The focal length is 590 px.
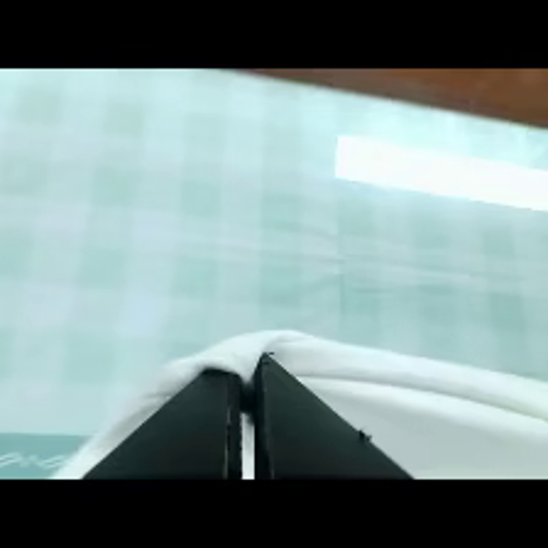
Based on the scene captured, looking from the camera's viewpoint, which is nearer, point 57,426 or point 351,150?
point 57,426

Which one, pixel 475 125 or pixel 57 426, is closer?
pixel 57 426

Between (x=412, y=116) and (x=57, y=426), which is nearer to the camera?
(x=57, y=426)

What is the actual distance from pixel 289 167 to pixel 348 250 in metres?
0.101

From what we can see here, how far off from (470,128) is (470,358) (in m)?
0.268

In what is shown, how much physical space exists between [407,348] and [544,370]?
143mm

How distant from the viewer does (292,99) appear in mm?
605

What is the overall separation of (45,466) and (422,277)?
0.369 metres

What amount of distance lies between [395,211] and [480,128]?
0.167 metres

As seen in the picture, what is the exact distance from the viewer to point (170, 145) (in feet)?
1.805

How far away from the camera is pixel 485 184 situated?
24.71 inches

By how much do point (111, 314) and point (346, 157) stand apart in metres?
0.284

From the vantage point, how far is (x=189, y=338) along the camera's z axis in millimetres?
486

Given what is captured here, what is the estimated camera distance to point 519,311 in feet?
1.896

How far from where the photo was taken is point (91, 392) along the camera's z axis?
1.481 feet

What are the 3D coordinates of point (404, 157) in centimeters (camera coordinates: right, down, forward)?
(15.6, -13.2, 61.5)

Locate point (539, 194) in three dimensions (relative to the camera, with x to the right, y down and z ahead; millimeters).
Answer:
(309, -97, 640)

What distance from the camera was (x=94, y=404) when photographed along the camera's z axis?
448 mm

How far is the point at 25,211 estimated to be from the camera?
49.3 centimetres

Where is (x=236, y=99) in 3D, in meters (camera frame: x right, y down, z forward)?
(-0.019, -0.185, 0.588)

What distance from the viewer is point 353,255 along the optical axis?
55.6cm
